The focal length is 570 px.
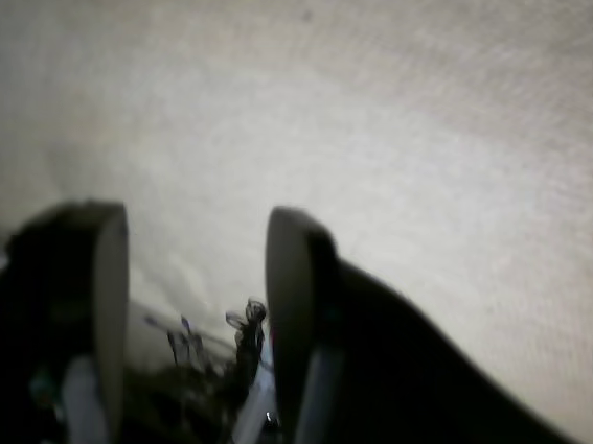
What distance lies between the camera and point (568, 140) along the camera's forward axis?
27.1 cm

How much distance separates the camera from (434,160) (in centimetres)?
29.2

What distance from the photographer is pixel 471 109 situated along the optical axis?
27.4 centimetres

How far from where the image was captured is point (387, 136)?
0.955 ft

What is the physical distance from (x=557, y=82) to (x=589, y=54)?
14 mm

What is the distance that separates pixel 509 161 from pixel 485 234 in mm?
42

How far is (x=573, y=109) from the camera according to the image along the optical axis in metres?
0.263

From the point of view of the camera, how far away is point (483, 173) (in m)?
0.290

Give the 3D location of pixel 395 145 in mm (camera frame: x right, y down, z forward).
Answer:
(45, -36, 293)

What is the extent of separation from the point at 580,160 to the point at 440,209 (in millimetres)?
61

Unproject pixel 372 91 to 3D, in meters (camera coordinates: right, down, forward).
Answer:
(0.033, -0.059, 0.281)

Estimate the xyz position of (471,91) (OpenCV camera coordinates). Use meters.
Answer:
(0.072, -0.055, 0.270)

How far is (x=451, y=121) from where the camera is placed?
279mm

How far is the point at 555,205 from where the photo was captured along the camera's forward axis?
0.951ft

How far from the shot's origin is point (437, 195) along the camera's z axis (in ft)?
0.994
